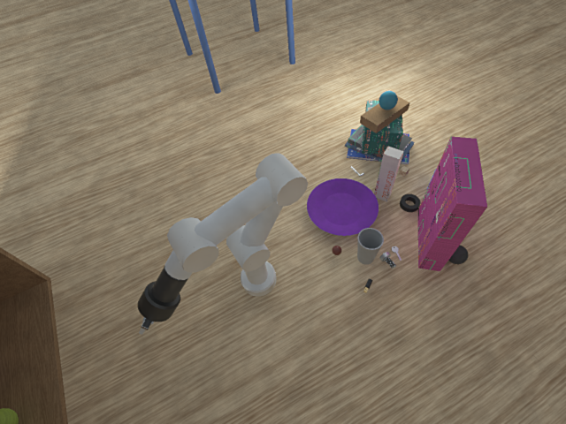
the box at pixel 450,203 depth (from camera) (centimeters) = 69.3
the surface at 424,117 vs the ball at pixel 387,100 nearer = ball at pixel 387,100
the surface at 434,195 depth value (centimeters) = 83.0
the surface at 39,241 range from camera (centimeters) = 105.7
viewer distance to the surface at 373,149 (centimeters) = 108.6
